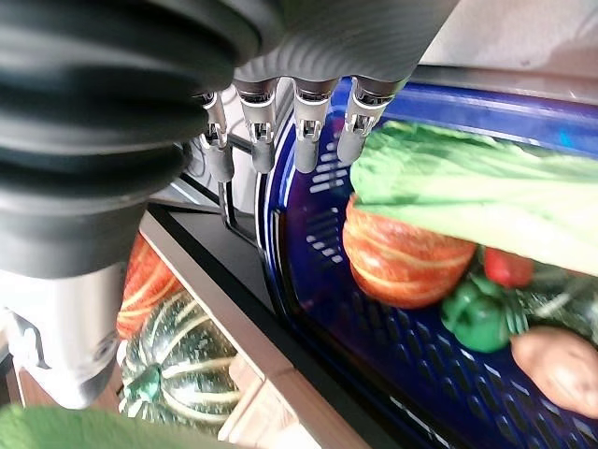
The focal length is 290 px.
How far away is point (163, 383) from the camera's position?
377 millimetres

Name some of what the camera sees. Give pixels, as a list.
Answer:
- striped green pumpkin (182, 366)

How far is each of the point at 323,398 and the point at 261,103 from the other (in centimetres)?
28.5

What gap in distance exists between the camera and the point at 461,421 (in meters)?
0.310

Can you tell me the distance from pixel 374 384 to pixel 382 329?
0.086 m

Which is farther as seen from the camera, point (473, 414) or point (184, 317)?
point (184, 317)

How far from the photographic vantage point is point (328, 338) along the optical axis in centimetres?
37.6

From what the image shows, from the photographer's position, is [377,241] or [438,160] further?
[377,241]

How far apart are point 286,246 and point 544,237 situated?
0.803 feet

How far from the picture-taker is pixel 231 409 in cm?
34.1

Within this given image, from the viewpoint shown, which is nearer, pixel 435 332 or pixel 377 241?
pixel 377 241

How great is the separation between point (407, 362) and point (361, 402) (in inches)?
3.61

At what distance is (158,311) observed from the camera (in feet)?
1.427

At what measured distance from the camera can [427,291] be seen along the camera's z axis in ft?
1.063

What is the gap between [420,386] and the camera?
337 mm

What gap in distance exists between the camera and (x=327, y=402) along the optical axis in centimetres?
29.8

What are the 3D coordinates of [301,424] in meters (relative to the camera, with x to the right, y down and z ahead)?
(0.016, 0.170, 0.272)

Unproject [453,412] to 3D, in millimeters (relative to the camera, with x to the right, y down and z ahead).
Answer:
(182, 186, 317)
